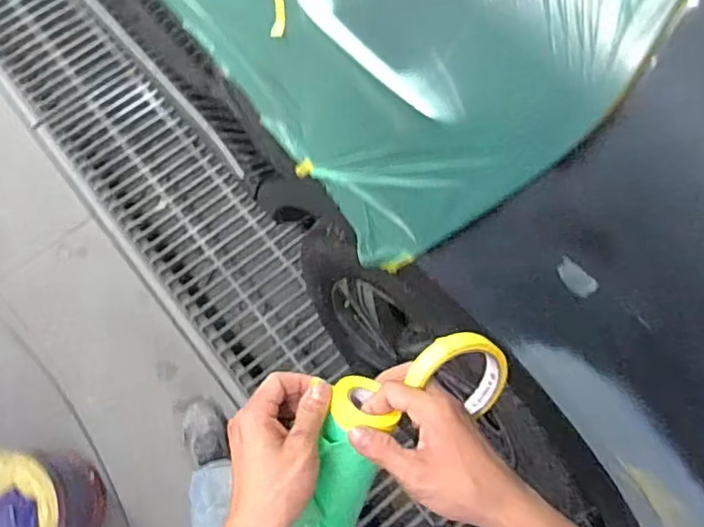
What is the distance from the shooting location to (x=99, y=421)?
1420mm

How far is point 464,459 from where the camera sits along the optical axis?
17.39 inches

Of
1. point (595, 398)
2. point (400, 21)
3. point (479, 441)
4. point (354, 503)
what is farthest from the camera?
point (595, 398)

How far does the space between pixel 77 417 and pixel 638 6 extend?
141.0cm

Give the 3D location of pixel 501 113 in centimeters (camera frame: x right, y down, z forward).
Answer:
(13.6, -14.0, 59.2)

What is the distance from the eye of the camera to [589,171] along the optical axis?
568mm

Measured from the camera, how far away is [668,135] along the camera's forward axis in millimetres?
519

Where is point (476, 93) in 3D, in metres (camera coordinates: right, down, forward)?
(0.114, -0.161, 0.597)

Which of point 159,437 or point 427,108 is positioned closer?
point 427,108

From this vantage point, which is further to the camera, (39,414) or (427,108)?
(39,414)

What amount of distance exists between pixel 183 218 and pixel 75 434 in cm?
63.4

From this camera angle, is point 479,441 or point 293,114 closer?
point 479,441

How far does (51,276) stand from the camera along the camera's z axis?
4.911 ft

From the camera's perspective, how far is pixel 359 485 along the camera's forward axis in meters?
0.511

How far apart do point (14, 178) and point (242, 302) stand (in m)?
0.733

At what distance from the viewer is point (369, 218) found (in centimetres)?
80.9

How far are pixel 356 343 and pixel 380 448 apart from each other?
0.917m

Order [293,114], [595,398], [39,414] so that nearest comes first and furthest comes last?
[595,398]
[293,114]
[39,414]

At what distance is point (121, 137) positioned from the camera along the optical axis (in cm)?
168.8

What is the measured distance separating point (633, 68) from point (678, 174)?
91 millimetres

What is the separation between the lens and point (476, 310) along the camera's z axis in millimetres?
742

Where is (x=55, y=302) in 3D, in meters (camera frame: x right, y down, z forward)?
(-0.781, 0.103, 1.479)

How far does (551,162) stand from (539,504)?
304mm
